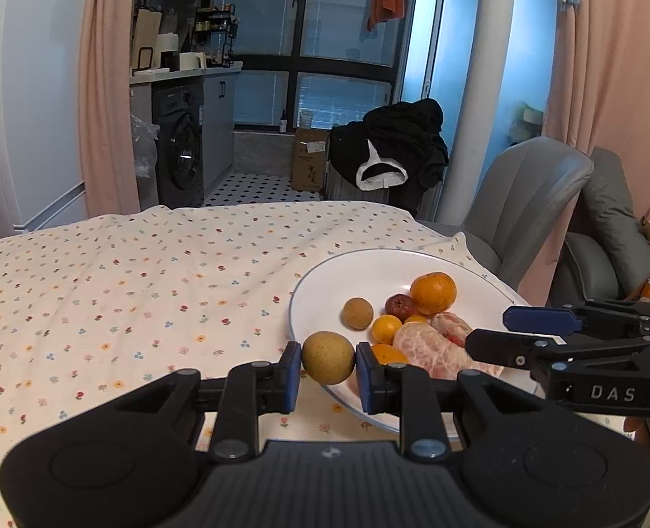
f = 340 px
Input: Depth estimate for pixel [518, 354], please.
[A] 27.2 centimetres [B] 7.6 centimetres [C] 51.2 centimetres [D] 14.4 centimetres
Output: [D] 14.4 centimetres
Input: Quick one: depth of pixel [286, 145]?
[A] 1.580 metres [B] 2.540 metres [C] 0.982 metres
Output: [B] 2.540 metres
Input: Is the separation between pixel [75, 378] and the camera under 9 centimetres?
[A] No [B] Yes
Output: [A] No
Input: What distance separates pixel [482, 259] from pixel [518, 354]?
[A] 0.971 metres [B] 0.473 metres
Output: [A] 0.971 metres
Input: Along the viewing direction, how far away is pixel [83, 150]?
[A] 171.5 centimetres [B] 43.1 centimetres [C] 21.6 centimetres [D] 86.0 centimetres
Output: [D] 86.0 centimetres
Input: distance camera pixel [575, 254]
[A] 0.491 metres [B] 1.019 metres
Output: [B] 1.019 metres
